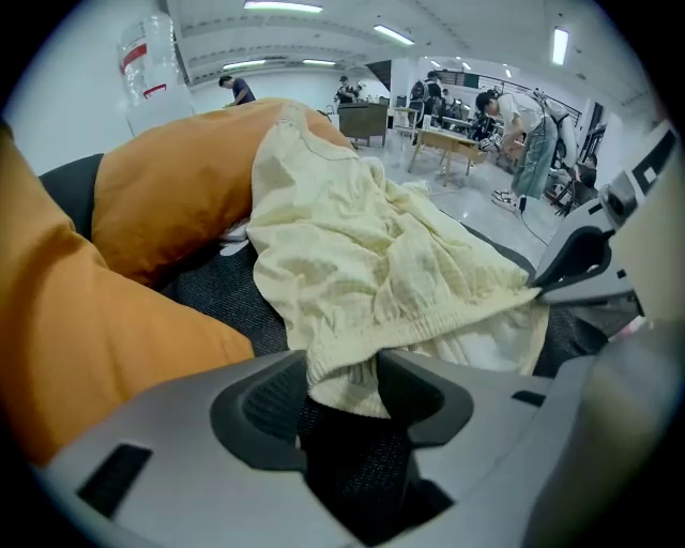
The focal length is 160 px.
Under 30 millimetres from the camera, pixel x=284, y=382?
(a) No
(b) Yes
(a) No
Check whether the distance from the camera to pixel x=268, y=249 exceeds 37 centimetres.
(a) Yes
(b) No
(b) No
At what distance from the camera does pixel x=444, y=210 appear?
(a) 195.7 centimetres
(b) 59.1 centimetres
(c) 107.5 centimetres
(c) 107.5 centimetres
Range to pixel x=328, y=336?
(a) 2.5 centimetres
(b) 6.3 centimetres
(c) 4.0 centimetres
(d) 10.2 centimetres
(d) 10.2 centimetres
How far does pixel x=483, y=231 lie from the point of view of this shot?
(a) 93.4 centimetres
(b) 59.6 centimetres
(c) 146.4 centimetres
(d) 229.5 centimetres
(a) 93.4 centimetres
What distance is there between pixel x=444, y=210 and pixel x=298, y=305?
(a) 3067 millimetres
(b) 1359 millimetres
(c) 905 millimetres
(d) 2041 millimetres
(b) 1359 millimetres
